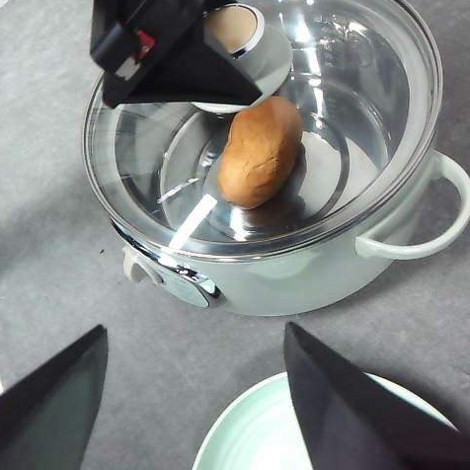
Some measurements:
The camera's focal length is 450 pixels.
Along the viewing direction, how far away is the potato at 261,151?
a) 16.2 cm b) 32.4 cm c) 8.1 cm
b
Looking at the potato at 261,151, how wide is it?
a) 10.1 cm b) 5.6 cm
b
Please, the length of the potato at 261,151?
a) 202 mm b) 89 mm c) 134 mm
b
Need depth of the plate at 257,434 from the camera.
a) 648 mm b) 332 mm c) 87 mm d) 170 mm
b
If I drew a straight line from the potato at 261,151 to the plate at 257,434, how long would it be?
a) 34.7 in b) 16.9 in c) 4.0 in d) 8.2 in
d
